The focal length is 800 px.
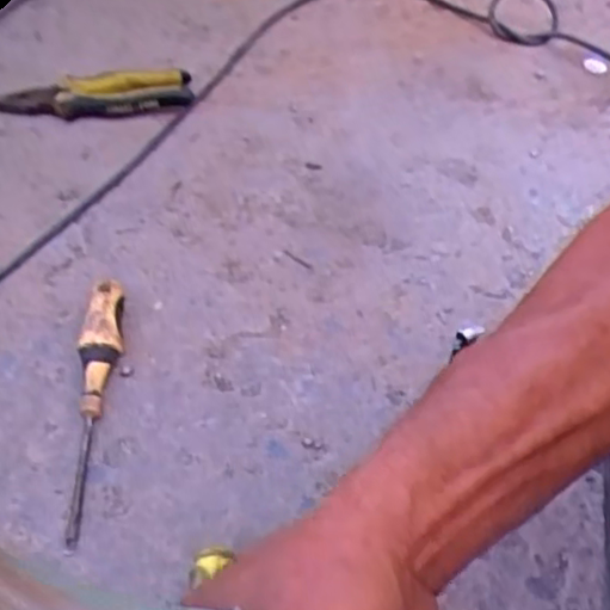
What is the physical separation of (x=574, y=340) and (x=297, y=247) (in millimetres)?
411

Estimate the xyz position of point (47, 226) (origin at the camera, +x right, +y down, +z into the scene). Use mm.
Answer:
(-232, -71, 718)

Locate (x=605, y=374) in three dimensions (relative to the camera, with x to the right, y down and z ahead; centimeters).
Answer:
(11.5, 2.7, 30.6)

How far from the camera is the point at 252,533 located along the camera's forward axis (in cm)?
53.5

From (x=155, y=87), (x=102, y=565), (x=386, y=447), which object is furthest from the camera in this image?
(x=155, y=87)

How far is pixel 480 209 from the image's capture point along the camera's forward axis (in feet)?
2.459

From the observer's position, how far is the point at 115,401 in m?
0.594

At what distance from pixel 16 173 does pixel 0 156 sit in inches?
1.22

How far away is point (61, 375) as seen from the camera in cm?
61.0

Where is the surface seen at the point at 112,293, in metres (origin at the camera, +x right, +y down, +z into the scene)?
(-0.151, -0.009, 0.624)

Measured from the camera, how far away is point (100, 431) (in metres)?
0.575

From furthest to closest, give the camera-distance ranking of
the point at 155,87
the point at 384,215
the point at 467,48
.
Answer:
1. the point at 467,48
2. the point at 155,87
3. the point at 384,215

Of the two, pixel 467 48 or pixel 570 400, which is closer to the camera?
pixel 570 400

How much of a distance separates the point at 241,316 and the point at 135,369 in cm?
9.7

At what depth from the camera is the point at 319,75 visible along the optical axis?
0.871m

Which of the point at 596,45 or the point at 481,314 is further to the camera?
the point at 596,45

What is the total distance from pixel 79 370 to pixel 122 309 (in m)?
0.058

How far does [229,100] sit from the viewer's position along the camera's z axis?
2.795 feet

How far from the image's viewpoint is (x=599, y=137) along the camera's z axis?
829mm

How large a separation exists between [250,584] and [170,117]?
641mm

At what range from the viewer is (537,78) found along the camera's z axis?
87.4 centimetres

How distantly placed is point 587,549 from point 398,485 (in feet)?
1.001

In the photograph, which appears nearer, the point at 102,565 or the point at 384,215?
the point at 102,565
